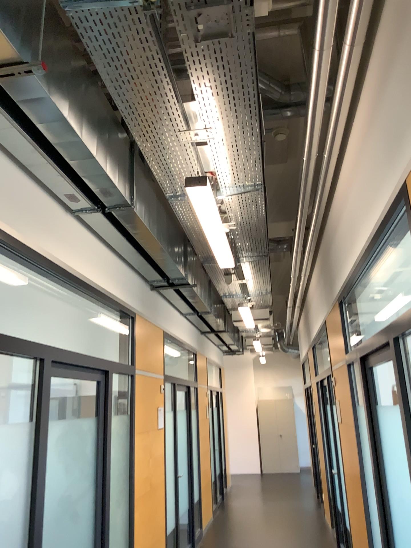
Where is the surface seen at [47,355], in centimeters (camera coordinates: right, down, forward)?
(-87, 48, 250)

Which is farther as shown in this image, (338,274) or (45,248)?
(338,274)

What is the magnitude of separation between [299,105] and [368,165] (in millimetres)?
1336

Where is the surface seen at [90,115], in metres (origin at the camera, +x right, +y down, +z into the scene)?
(-0.56, -0.75, 2.24)

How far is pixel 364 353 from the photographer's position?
2.77 m

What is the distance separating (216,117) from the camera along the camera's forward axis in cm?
242

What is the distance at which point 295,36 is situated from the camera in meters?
2.79

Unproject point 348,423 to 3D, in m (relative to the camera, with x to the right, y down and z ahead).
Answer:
(1.26, 1.36, 3.96)

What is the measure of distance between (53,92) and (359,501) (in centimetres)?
382

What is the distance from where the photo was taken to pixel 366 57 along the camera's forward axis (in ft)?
7.66

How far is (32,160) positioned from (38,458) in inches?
61.2

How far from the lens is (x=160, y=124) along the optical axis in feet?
8.07

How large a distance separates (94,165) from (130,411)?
2.46 m

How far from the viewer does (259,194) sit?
3.39 meters

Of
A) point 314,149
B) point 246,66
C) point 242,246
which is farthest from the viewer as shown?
point 242,246

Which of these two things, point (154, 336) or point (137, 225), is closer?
point (137, 225)

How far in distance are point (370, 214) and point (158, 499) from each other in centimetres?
335

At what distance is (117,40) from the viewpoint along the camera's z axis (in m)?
1.88

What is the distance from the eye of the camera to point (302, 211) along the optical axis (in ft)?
14.5

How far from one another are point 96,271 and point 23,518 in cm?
159

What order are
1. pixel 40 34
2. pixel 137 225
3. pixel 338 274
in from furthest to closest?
pixel 338 274 → pixel 137 225 → pixel 40 34

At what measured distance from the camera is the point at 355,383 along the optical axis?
12.7 ft
